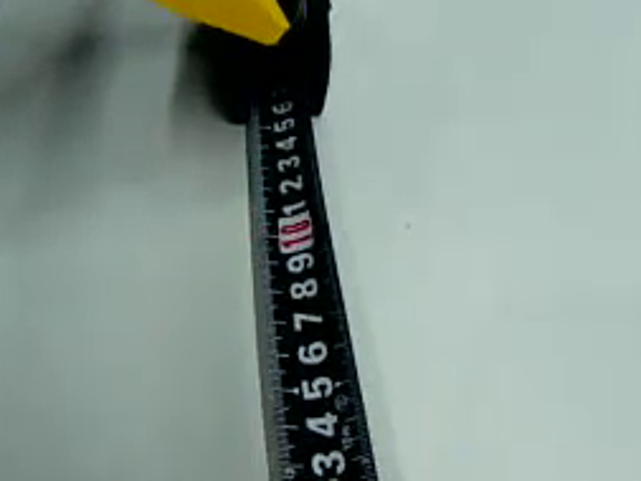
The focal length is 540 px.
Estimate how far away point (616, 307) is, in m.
0.156
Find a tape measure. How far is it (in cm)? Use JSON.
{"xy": [323, 464], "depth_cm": 12.3}
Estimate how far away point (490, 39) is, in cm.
22.6
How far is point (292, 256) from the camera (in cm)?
15.4
